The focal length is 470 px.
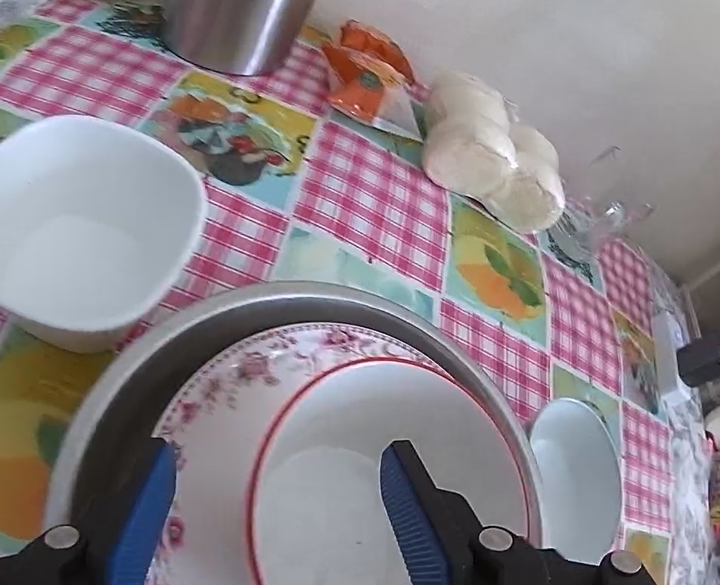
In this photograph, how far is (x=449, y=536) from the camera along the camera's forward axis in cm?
7.9

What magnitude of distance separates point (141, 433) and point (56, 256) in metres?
0.12

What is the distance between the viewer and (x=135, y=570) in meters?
0.07

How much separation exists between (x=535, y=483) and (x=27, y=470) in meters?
0.25

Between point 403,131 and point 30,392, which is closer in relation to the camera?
point 30,392

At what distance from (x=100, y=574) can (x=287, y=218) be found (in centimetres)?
26.1

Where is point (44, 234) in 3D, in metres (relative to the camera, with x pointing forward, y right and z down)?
(0.208, -0.169, -0.035)

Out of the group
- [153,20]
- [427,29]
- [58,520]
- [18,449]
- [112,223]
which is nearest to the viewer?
[58,520]

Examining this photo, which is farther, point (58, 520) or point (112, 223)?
point (112, 223)

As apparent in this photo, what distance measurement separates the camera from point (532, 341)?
1.220ft

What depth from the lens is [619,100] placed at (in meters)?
0.51

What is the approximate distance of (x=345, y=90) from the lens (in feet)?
1.18

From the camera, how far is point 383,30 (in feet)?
1.63

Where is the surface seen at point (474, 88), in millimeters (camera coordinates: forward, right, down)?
(400, 114, -190)

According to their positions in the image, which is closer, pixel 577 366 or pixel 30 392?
pixel 30 392

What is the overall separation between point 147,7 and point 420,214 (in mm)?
328

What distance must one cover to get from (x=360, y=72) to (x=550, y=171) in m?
0.19

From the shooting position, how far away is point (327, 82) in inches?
16.25

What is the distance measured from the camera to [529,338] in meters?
0.37

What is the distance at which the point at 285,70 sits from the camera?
0.40 meters

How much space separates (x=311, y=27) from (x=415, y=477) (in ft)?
1.66

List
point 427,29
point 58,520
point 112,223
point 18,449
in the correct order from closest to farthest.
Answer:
point 58,520, point 18,449, point 112,223, point 427,29

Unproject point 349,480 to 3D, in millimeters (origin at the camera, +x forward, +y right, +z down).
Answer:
(190, -3, 81)
